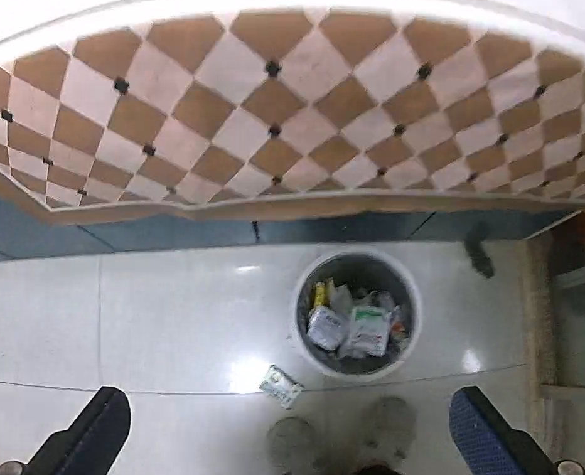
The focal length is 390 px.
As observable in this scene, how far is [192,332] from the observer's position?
94.8 cm

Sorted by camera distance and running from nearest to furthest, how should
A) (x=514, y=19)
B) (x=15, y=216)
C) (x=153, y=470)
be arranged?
(x=514, y=19)
(x=15, y=216)
(x=153, y=470)

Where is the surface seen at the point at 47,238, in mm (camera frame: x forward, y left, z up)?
(790, 591, 12)

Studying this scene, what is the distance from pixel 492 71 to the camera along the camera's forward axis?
293mm

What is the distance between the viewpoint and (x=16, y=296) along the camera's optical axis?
3.136ft

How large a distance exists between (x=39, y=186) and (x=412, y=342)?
2.180 feet

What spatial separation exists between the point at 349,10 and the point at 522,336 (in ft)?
3.452

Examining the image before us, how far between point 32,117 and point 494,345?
1135 mm

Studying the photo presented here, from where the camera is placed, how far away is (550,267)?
92.7 centimetres

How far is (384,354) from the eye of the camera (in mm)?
707

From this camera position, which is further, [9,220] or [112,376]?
[112,376]

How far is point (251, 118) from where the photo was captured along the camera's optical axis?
14.12 inches

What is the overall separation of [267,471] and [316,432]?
6.62 inches

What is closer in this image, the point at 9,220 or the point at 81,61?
the point at 81,61

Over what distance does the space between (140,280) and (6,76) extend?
0.792 m

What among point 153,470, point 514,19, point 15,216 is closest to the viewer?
point 514,19

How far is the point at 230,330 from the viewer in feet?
3.124

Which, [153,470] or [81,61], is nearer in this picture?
[81,61]

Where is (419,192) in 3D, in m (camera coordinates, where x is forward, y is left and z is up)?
(0.517, -0.179, 0.066)

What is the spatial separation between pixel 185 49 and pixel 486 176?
405 millimetres

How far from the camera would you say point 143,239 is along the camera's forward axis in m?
0.888

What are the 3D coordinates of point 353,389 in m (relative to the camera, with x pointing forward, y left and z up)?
(0.915, -0.159, -0.387)

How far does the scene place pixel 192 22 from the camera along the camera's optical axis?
0.249m
